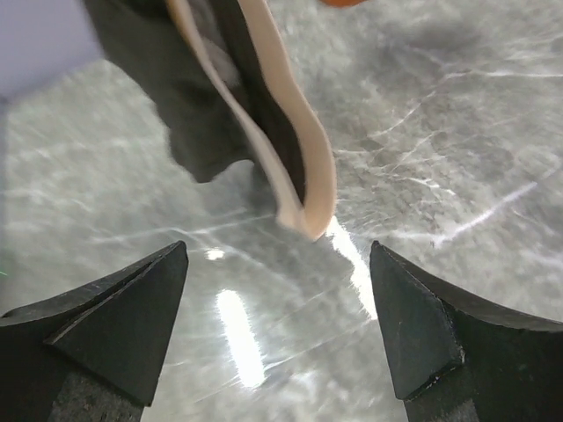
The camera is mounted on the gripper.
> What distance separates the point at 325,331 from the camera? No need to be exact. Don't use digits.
twenty-nine centimetres
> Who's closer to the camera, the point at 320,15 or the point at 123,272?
the point at 123,272
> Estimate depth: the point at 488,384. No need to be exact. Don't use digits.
six centimetres
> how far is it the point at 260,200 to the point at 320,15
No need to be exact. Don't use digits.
twenty-seven centimetres
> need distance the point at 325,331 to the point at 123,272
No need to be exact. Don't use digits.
twenty-one centimetres
